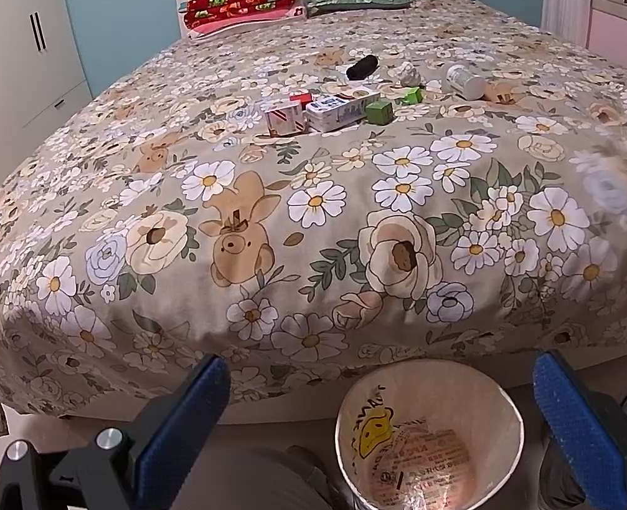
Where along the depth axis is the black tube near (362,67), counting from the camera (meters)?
Maybe 0.750 meters.
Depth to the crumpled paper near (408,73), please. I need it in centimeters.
65.0 centimeters.
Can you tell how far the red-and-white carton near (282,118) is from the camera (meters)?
0.565 meters or so.
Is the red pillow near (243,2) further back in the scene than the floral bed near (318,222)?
yep
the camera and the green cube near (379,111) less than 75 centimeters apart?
yep
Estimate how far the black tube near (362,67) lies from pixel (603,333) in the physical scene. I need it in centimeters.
About 69.3 centimeters apart.
